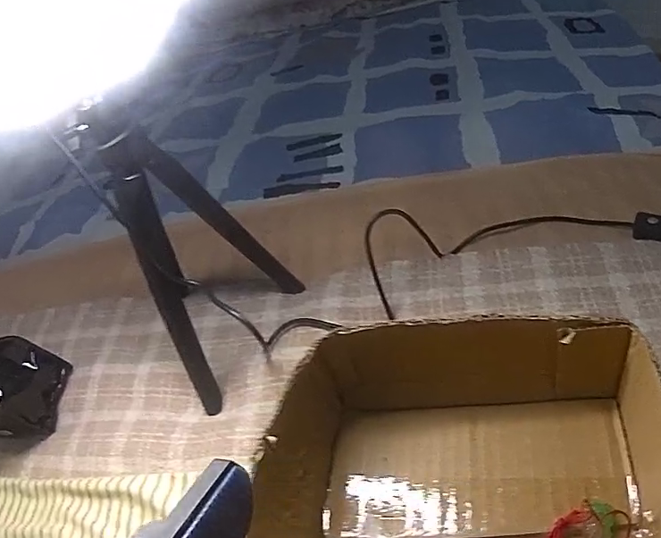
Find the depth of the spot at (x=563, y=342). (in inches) roughly 9 inches
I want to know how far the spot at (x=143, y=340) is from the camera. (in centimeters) roughly 42 centimeters
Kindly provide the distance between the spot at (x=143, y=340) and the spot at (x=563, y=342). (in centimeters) roughly 31 centimeters
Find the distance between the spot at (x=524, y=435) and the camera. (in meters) roughly 0.26 meters
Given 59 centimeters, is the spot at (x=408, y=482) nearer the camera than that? yes
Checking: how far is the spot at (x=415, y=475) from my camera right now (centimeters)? roughly 26 centimeters
